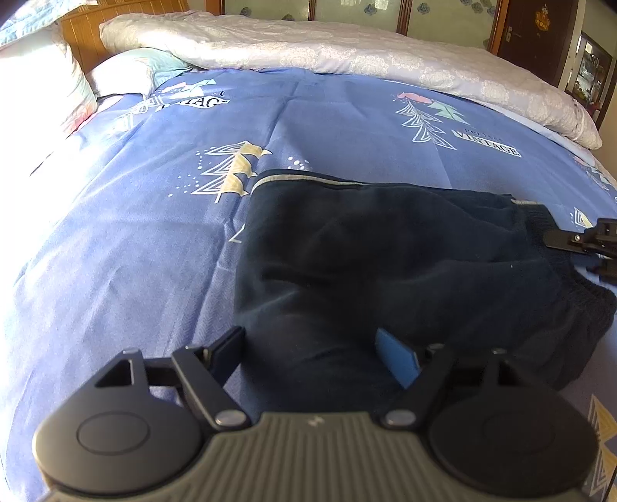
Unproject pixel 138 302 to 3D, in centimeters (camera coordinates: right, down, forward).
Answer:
(-14.4, 3.0, 20.1)

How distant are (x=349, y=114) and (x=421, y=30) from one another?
179.0 cm

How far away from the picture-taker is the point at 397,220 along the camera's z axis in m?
0.20

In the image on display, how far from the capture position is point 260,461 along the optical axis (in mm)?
48

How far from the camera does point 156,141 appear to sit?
371 millimetres

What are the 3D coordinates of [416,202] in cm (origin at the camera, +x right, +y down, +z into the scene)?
(7.7, -4.8, 20.6)

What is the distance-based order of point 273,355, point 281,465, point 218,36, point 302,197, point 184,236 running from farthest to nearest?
1. point 218,36
2. point 184,236
3. point 302,197
4. point 273,355
5. point 281,465

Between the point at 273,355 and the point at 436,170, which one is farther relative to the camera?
the point at 436,170

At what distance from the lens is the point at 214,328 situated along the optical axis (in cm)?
19.5

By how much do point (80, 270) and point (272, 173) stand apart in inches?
8.44

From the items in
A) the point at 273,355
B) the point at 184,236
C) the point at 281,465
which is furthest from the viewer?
the point at 184,236

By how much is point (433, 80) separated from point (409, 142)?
421 mm

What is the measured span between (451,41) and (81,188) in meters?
2.25

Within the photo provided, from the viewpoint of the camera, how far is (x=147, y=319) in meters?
0.19

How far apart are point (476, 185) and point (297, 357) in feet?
1.19

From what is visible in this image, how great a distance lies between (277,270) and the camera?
163 millimetres

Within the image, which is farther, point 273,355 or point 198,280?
point 198,280

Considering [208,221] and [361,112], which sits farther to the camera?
[361,112]

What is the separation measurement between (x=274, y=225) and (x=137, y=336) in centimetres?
13.3

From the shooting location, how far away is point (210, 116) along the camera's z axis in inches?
16.82

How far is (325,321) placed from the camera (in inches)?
5.54

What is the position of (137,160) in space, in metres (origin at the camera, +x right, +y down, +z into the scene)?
(-0.255, -0.151, 0.336)

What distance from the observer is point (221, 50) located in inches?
24.75
